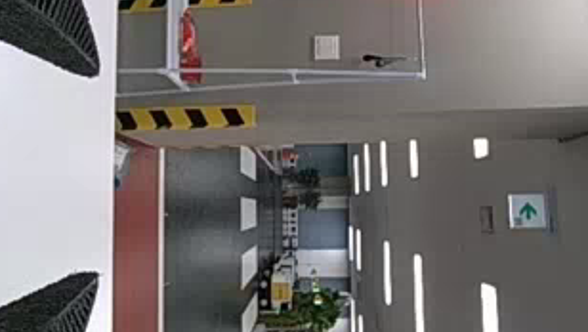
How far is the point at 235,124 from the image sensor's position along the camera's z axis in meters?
2.09

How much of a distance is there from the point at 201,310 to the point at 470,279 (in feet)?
8.95

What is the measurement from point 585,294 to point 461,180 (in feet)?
6.74

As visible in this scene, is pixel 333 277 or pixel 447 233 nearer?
pixel 447 233

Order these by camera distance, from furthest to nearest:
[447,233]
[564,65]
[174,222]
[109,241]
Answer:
1. [447,233]
2. [174,222]
3. [564,65]
4. [109,241]

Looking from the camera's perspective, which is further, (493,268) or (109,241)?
(493,268)

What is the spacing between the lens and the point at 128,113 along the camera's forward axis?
6.837 feet

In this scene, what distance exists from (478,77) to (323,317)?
7.66m

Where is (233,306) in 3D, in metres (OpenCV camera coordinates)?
(-0.855, 1.980, 5.740)

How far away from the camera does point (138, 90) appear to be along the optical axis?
6.780 ft

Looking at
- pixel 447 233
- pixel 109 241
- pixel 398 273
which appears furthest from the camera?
pixel 398 273

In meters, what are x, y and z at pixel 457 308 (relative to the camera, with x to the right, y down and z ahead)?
(1.796, 1.579, 4.693)

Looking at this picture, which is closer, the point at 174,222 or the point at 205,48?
the point at 205,48

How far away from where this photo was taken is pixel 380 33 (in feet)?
6.83

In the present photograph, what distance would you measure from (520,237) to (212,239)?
2.93 m

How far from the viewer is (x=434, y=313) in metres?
5.52

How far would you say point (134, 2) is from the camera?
2136mm

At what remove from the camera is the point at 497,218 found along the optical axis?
3.69 meters

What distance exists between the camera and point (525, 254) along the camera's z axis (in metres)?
3.23

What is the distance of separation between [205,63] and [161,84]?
248 mm

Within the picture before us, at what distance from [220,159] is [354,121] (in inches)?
128.37

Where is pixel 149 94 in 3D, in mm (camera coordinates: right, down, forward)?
(-734, -364, 2053)

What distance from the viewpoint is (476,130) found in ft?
8.17
